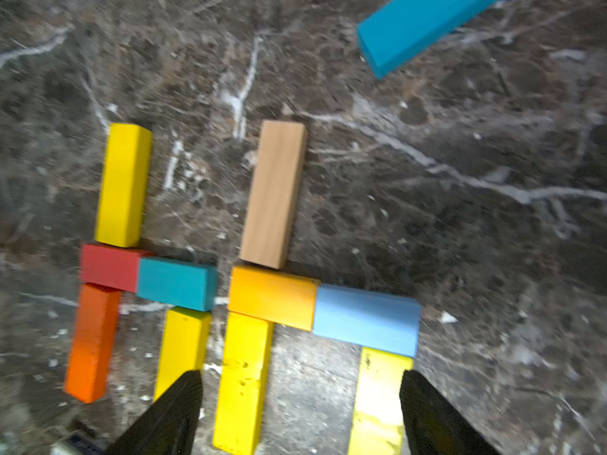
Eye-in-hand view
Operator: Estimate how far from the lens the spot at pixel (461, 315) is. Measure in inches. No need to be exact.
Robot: Roughly 6in.
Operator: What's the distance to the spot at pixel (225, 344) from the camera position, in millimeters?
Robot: Roughly 176mm from the viewpoint.
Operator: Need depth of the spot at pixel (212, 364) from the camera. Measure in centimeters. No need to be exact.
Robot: The spot at pixel (212, 364) sits about 19cm away.
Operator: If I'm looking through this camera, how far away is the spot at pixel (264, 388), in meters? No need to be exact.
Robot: Its depth is about 0.18m.
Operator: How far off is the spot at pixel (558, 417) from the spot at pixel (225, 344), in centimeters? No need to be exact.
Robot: Roughly 20cm.
